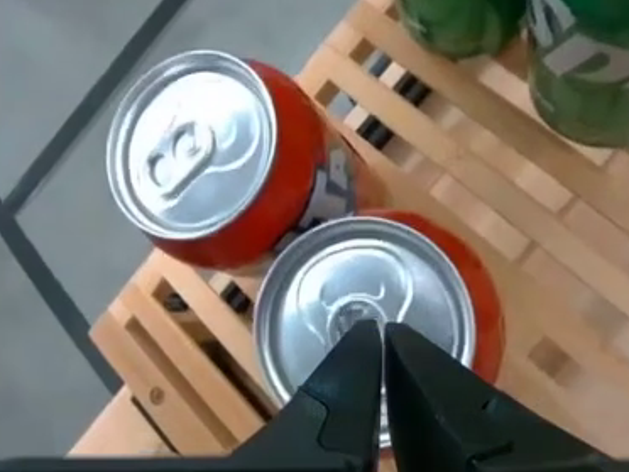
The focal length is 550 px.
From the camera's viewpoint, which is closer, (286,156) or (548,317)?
(286,156)

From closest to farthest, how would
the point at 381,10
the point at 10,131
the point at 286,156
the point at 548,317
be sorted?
the point at 286,156
the point at 548,317
the point at 381,10
the point at 10,131

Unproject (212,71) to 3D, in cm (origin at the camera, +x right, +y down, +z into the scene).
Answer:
(-2.8, -4.5, 15.3)

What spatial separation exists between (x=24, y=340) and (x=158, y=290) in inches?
60.77

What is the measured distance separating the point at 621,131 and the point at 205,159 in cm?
14.9

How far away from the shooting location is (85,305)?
5.069ft

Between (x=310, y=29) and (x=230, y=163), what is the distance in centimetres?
136.1

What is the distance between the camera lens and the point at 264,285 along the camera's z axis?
139mm

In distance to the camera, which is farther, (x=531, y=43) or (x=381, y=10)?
(x=381, y=10)

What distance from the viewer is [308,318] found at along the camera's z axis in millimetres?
132

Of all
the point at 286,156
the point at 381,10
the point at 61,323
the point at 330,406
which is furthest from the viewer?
the point at 61,323

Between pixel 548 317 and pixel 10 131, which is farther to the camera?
pixel 10 131

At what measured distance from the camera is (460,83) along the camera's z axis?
0.820ft

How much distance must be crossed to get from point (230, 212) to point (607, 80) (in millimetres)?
115

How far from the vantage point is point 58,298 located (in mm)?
1582

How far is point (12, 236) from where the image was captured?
65.95 inches

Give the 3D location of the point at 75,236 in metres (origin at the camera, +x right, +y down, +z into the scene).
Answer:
(-0.685, 0.001, 1.588)

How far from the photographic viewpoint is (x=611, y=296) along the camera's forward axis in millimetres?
217

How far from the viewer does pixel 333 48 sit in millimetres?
276

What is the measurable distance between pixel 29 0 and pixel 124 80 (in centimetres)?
50.6

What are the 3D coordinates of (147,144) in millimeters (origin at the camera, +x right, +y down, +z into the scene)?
(-46, -25, 155)

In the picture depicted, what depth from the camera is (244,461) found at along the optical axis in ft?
0.116

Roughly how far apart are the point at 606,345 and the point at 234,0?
149.4 centimetres
